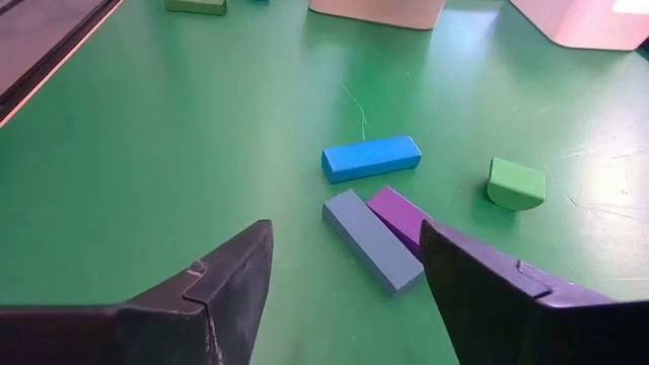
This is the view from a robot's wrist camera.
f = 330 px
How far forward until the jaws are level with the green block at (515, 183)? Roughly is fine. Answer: about 13 centimeters
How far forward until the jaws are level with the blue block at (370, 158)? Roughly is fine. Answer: about 15 centimeters
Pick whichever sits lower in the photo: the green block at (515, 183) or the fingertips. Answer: the fingertips
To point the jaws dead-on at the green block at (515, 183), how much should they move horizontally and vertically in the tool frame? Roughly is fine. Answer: 13 centimeters right, 3 centimeters down
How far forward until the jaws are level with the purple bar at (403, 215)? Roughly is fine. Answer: about 10 centimeters
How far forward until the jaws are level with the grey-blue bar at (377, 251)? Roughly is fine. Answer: about 8 centimeters
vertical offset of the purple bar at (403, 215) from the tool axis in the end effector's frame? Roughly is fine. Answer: 4 centimeters down
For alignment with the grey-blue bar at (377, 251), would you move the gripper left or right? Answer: right
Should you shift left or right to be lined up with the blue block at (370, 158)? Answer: right
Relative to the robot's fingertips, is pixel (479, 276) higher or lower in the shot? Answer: lower
